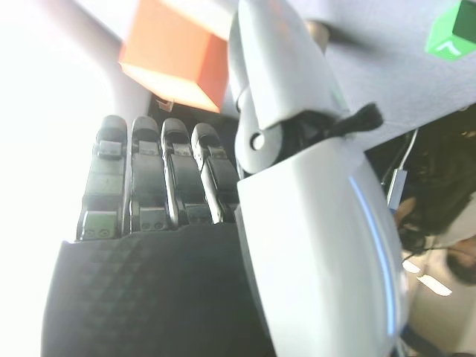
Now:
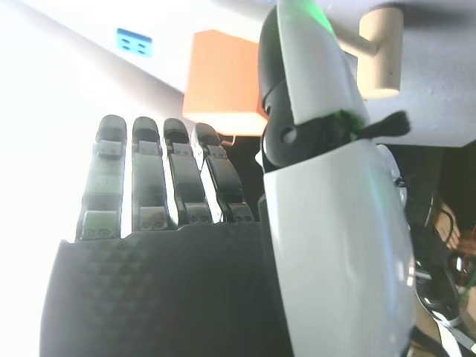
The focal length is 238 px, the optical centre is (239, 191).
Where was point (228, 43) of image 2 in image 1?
[180, 7]
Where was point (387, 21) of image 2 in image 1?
[316, 35]
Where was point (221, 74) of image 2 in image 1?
[168, 35]
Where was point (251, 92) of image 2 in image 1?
[194, 62]
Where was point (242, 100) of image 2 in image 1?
[184, 67]
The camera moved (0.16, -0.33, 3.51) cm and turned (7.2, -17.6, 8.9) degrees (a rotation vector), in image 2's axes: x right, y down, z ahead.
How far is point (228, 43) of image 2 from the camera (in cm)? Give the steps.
Same point in image 1: (180, 7)
Lens distortion: too large to triangulate
Depth ≈ 24.8 cm
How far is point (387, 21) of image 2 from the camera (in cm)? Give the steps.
Same point in image 1: (316, 35)
Lens distortion: too large to triangulate
Depth ≈ 19.1 cm
